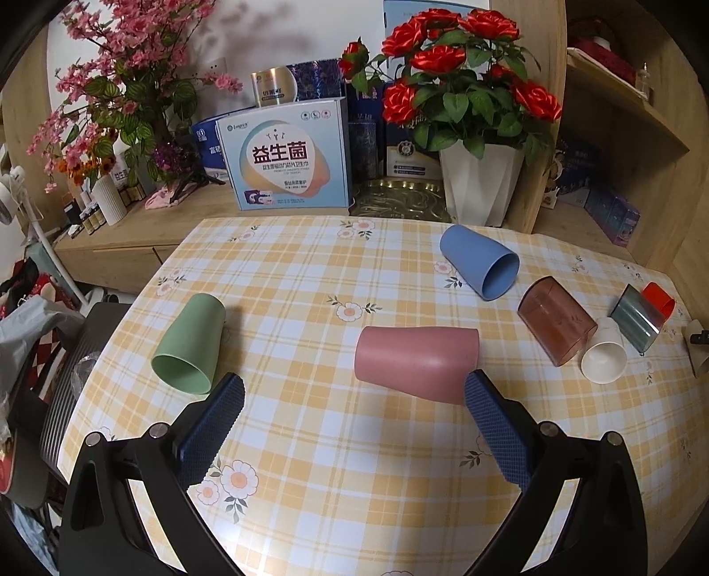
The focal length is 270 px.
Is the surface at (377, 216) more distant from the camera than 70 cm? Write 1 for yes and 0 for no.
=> 0
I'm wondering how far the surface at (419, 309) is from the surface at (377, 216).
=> About 26.3 cm apart.
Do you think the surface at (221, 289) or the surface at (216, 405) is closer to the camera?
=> Closer: the surface at (216, 405)
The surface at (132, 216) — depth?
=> Somewhere near 72.6 cm.
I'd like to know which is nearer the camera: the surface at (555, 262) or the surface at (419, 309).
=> The surface at (419, 309) is nearer the lens.
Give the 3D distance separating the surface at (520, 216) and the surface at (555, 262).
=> They're about 11.1 cm apart.
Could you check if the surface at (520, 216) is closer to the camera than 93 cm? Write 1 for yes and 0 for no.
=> 1
